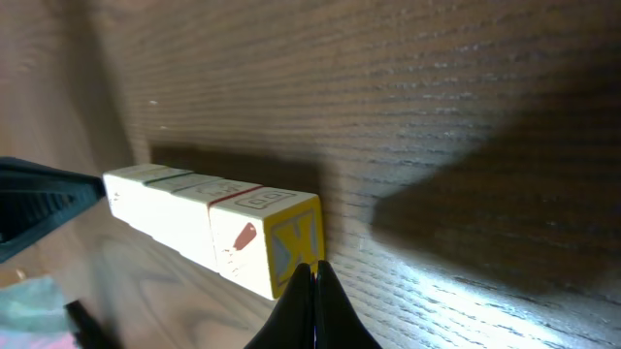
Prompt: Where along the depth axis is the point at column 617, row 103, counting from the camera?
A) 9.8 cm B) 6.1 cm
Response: B

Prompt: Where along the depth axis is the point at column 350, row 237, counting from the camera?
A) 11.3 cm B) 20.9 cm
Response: A

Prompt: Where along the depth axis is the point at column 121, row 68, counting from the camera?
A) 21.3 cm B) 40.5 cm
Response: A

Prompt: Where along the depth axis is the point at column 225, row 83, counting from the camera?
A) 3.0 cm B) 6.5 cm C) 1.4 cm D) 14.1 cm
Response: D

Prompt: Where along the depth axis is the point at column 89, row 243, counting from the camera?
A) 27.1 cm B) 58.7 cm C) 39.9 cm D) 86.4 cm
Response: C

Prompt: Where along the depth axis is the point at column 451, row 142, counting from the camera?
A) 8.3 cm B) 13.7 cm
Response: A

